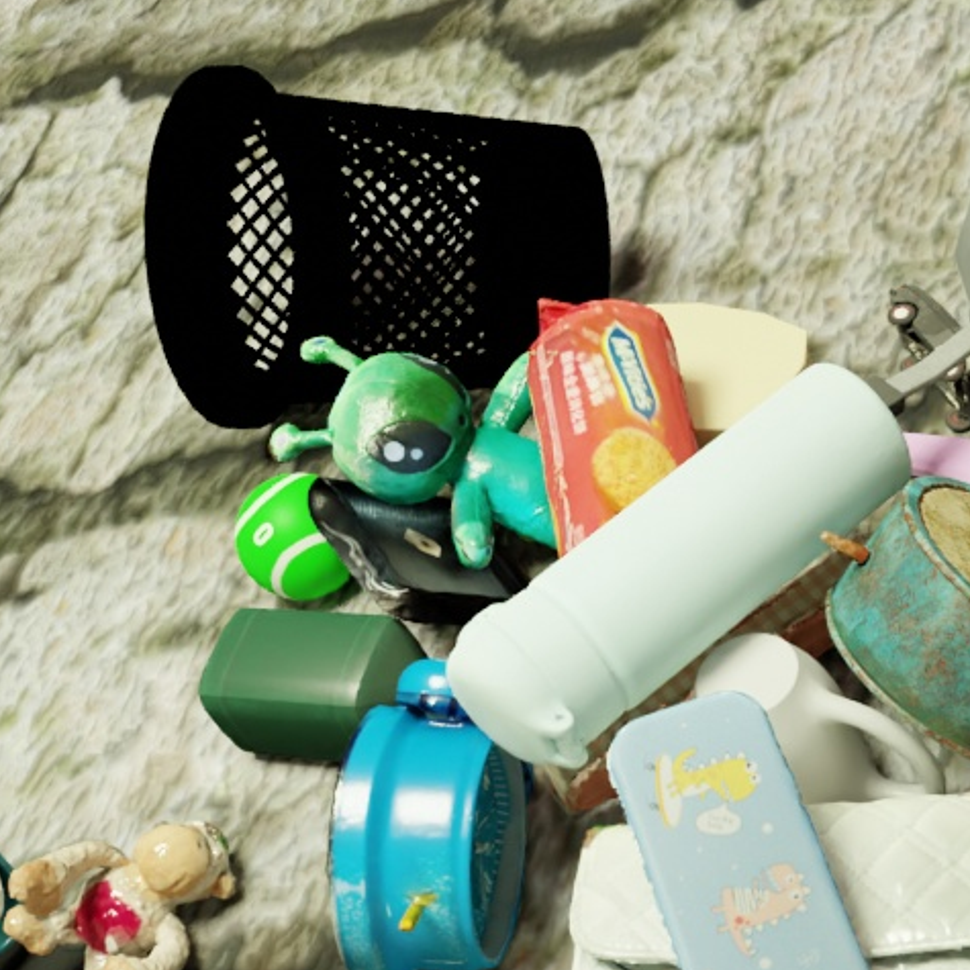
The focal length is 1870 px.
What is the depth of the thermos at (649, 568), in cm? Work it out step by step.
Edges: (482, 731), (874, 392)
Real span parallel to the image plane ~ 21.1 cm
Apparent span = sqrt((874 - 482)**2 + (731 - 392)**2) = 518 px
Distance from the camera = focal length * real span / apparent span = 1870 * 21.1 / 518 = 76.2 cm
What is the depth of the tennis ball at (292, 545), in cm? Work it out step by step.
Edges: (274, 475), (315, 602)
Real span parallel to the image plane ~ 6.9 cm
Apparent span = sqrt((315 - 274)**2 + (602 - 475)**2) = 133 px
Distance from the camera = focal length * real span / apparent span = 1870 * 6.9 / 133 = 97.0 cm
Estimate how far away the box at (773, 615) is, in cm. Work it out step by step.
Edges: (549, 787), (848, 559)
Real span parallel to the image plane ~ 16.9 cm
Apparent span = sqrt((848 - 549)**2 + (787 - 559)**2) = 376 px
Distance from the camera = focal length * real span / apparent span = 1870 * 16.9 / 376 = 84.1 cm
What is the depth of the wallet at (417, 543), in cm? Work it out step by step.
Edges: (314, 480), (468, 620)
Real span parallel to the image plane ~ 10.3 cm
Apparent span = sqrt((468 - 314)**2 + (620 - 480)**2) = 208 px
Distance from the camera = focal length * real span / apparent span = 1870 * 10.3 / 208 = 92.6 cm
